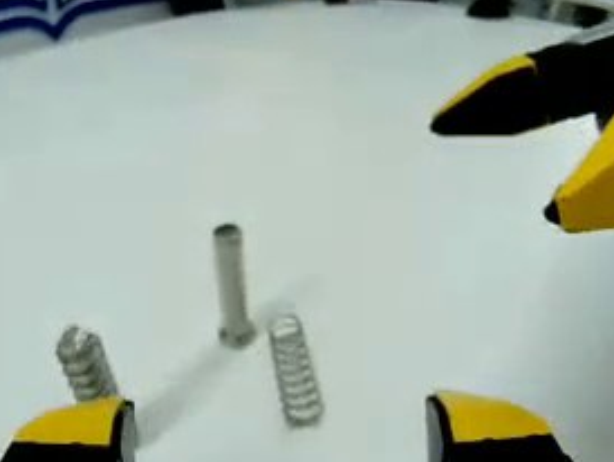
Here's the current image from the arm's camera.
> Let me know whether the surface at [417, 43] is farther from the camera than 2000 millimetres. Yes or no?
no
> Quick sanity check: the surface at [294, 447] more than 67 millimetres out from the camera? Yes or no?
yes
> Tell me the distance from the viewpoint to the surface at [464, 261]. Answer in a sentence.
The distance between the camera and the surface at [464, 261] comes out to 265 millimetres.
